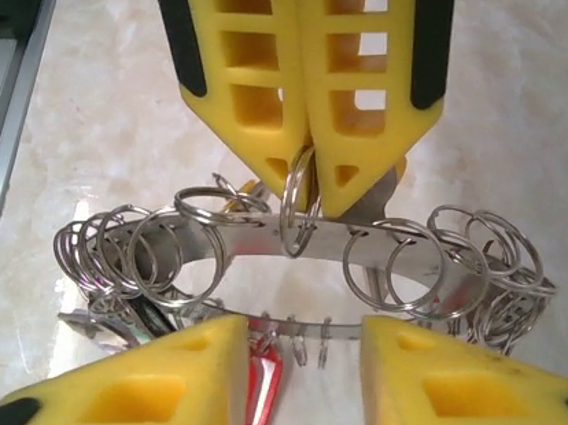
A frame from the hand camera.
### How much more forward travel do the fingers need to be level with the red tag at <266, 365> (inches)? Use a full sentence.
Measured along the approach axis, the fingertips are short of the red tag at <266, 365> by 4.8 in.

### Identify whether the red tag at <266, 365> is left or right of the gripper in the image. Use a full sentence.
The red tag at <266, 365> is positioned to the gripper's left.

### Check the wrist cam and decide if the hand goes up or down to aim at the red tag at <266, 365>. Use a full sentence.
In the gripper's camera frame, the direction toward the red tag at <266, 365> is down.

